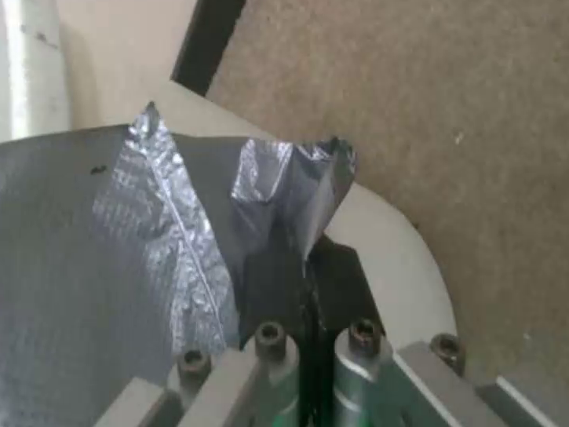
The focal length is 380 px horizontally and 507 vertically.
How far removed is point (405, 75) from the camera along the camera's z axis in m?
0.314

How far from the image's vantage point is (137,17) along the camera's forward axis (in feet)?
1.397

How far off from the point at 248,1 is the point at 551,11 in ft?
1.002

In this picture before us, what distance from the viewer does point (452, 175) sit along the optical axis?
28.1 cm

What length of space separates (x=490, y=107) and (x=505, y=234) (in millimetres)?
66

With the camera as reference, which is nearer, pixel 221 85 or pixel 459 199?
pixel 459 199

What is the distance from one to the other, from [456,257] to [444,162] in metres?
0.053

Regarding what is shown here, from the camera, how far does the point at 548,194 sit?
0.797 ft

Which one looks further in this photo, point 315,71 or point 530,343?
point 315,71

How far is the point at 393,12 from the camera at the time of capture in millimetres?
328

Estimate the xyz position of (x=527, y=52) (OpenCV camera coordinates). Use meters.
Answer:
(0.159, -0.079, 0.261)

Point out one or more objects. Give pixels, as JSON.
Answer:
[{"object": "bag", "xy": [40, 265]}]

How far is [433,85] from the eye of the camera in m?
0.299

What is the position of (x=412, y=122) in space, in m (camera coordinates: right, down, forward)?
(0.099, -0.053, 0.306)

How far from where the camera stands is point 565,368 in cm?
22.6

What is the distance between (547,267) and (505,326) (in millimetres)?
36

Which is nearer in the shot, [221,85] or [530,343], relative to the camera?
[530,343]

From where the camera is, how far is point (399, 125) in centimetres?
31.3
